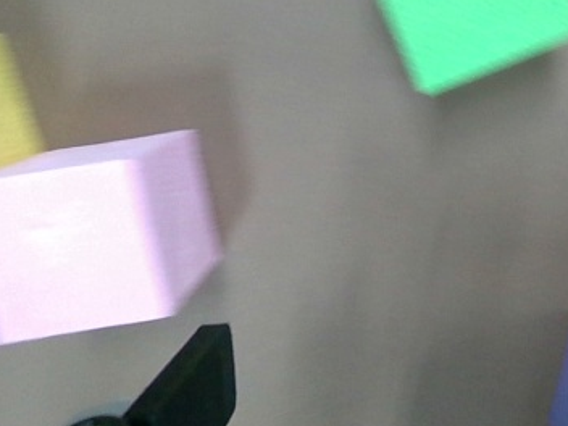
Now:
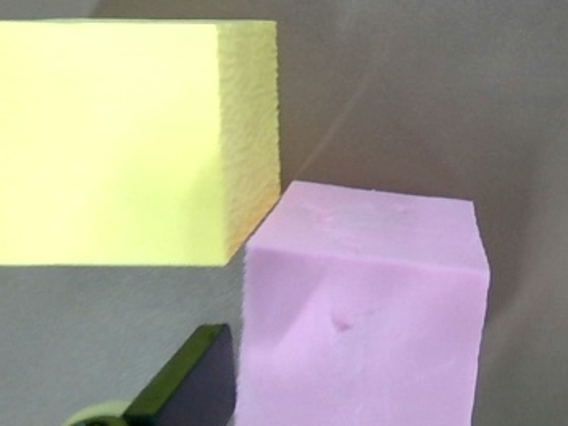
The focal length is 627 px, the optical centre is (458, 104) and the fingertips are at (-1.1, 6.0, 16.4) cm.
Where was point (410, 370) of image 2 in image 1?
[95, 247]
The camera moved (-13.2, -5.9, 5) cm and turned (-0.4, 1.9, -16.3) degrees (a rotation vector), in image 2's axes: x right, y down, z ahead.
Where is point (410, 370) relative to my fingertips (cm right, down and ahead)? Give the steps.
Same point in image 1: (95, 247)
Lens distortion: small
Corrected for the turn = (95, 247) rotated by (0.4, -1.9, 16.3) degrees = (42, 133)
Disparity in x = 42 - 410 = -368 px
Pixels from centre = 42 - 458 = -416 px
Depth = (focal length · move right - pixels from centre · move ahead) / disparity = (627 · (-13.2) - (-416) · 5) / (-368) = (-8276.4 - (-2080)) / (-368) = -6196.4 / (-368) = 16.8 cm
Right of the camera = (x - centre x) · depth / focal length = (410 - 458) · 16.8 / 627 = -1.3 cm
Down from the camera = (y - centre y) · depth / focal length = (370 - 104) · 16.8 / 627 = 7.1 cm
From the fingertips = (right, down, depth) - fingertips = (-1.3, 7.1, 16.8) - (-1.1, 6.0, 16.4) = (-0.2, 1.1, 0.4) cm
Would the fingertips close on that exact spot? maybe
